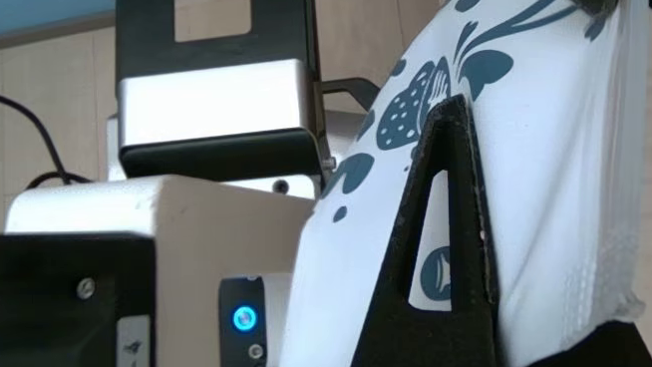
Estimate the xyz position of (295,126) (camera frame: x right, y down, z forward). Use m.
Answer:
(-0.021, -0.042, 0.470)

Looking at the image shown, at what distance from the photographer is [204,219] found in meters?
0.269

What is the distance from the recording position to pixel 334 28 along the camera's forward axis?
4.072 ft

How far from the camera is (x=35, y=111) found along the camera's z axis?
142.5 cm

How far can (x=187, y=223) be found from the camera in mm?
255

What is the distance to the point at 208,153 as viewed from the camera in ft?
1.601

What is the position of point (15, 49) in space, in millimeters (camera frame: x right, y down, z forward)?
(-666, -294, 1474)

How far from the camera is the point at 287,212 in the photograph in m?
0.386

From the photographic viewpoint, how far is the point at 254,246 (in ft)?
1.067

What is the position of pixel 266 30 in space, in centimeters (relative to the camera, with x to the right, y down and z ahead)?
(-4.4, -11.7, 49.2)

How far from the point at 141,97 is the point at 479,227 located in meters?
0.446

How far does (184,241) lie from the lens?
0.252m

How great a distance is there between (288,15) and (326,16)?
0.788m

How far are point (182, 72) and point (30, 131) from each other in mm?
1050

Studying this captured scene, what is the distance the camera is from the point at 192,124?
0.489 meters

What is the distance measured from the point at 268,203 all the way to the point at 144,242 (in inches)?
5.10

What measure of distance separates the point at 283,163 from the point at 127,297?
10.61 inches
